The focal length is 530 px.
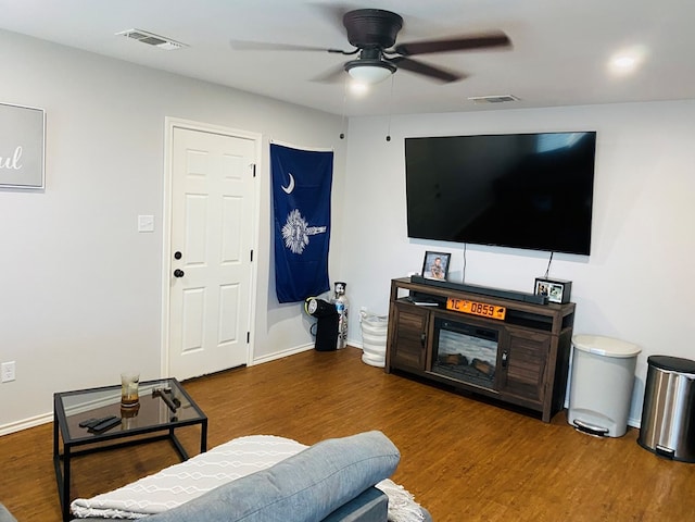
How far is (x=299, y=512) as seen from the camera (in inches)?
50.9

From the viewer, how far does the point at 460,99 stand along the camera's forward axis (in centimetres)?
421

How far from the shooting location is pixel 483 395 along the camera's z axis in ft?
14.2

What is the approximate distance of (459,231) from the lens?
15.5 feet

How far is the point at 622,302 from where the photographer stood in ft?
13.2

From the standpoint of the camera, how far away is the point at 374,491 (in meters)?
1.58

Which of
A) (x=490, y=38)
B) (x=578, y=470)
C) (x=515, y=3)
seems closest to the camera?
(x=515, y=3)

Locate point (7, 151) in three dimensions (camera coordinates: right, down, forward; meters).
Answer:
(-1.99, -0.64, 3.10)

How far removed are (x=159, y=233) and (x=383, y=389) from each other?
2202 mm

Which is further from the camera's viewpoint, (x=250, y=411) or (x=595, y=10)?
(x=250, y=411)

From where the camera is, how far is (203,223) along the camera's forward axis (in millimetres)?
4281

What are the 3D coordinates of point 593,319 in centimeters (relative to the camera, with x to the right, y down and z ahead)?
(193, 46, 416)

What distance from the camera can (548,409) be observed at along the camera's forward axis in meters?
3.94

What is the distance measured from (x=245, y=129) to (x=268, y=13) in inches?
82.4

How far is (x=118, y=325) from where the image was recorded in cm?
381

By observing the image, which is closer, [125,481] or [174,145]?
[125,481]

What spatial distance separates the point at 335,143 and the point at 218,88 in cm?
151

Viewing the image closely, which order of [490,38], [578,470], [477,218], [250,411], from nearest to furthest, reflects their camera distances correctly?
[490,38] < [578,470] < [250,411] < [477,218]

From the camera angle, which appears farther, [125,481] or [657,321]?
[657,321]

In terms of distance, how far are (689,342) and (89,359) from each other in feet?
13.8

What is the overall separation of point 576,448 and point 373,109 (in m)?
3.25

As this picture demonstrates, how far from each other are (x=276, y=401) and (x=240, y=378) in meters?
0.59

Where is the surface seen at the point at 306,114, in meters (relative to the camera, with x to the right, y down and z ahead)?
(-0.39, -1.39, 5.04)
